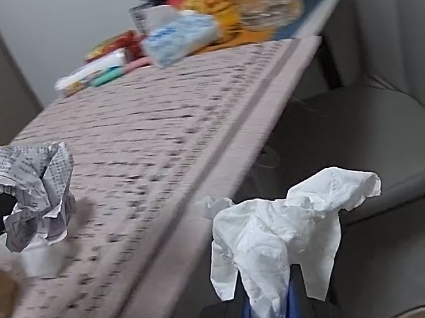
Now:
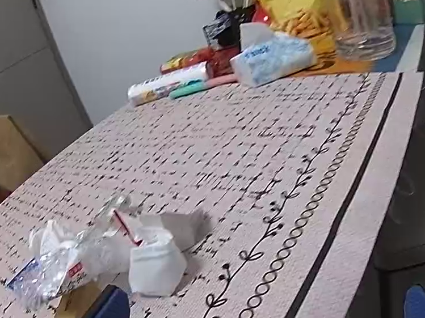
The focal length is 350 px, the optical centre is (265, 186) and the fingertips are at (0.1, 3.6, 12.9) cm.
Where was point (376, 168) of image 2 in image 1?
[238, 144]
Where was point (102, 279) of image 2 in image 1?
[8, 268]
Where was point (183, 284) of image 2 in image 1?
[66, 266]
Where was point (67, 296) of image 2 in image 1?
out of view
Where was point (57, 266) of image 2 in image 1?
out of view
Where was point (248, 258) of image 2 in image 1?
[113, 240]
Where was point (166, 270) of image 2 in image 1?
[49, 256]
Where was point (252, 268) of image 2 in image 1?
[115, 249]
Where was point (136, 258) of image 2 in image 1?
[26, 248]
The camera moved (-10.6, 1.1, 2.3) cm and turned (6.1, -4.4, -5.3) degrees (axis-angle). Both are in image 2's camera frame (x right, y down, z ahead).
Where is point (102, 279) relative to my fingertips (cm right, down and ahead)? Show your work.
In image 1: (8, 268)
Lens distortion: too large to triangulate
Estimated depth: about 28.4 cm
Right of the camera: about -14.8 cm
Down from the camera: about 8.5 cm
From the fingertips = (right, down, depth) - fingertips = (-14.8, 8.5, 28.4) - (0.1, 3.6, 12.9) = (-14.9, 4.9, 15.5) cm
Would closing now pinch that exact spot? no
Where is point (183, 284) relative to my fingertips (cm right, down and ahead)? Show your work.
In image 1: (66, 266)
Lens distortion: too large to triangulate
Estimated depth: about 26.6 cm
Right of the camera: about -6.6 cm
Down from the camera: about 7.9 cm
From the fingertips = (right, down, depth) - fingertips = (-6.6, 7.9, 26.6) - (0.1, 3.6, 12.9) = (-6.7, 4.3, 13.7) cm
Would closing now pinch that exact spot? no
